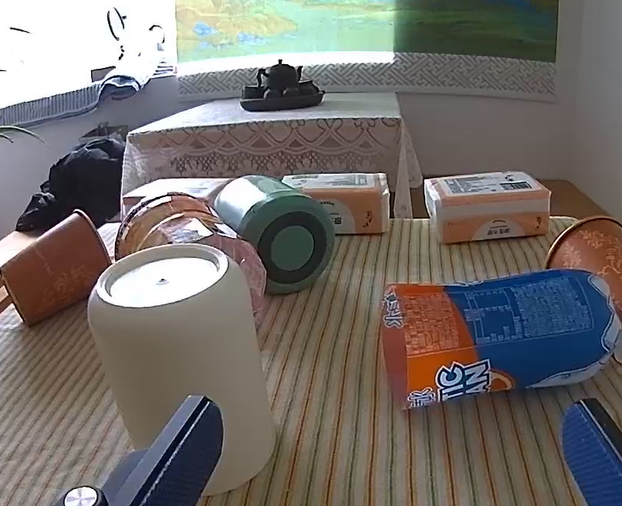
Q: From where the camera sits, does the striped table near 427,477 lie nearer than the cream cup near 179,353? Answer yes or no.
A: No
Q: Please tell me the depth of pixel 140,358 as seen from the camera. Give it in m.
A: 0.17
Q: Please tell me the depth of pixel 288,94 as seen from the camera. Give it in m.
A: 1.31
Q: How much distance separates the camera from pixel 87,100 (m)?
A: 1.87
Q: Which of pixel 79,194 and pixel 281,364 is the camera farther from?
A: pixel 79,194
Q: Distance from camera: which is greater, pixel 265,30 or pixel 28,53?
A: pixel 28,53
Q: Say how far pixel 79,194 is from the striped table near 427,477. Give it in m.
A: 1.52
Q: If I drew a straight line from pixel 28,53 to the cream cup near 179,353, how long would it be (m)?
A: 2.98
